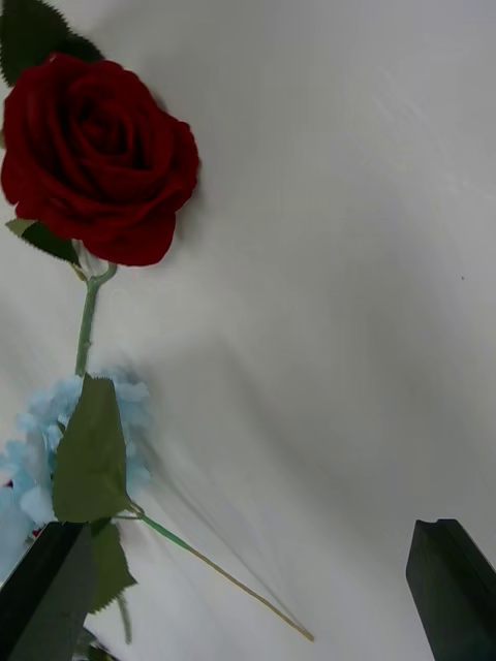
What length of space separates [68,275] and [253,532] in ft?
0.80

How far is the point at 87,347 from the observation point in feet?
1.09

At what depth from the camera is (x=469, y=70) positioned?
14.1cm

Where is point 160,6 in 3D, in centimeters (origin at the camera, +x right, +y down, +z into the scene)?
(-3.9, -15.3, 18.9)

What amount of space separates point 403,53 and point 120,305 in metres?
0.22

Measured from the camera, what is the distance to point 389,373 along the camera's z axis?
0.20 meters

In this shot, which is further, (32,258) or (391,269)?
(32,258)

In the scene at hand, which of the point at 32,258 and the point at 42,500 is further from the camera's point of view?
the point at 32,258

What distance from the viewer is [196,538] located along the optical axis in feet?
1.19

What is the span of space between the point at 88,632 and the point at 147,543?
409 millimetres

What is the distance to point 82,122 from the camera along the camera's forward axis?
7.38 inches

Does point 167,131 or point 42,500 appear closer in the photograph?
point 167,131

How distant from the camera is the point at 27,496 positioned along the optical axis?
23.7cm

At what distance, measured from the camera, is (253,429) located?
269 millimetres

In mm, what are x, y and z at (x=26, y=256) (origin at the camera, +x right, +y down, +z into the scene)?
(-176, -61, 328)

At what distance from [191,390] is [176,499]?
0.13 meters

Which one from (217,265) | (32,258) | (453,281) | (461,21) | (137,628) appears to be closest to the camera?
(461,21)

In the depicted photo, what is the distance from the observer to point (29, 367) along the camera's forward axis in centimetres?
40.1

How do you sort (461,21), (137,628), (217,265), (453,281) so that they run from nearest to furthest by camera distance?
(461,21)
(453,281)
(217,265)
(137,628)

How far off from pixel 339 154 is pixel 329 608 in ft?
1.03

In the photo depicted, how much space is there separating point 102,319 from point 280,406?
15.2cm

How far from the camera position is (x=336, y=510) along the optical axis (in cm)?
25.8

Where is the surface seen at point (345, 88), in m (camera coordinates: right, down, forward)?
(0.042, -0.099, 0.163)
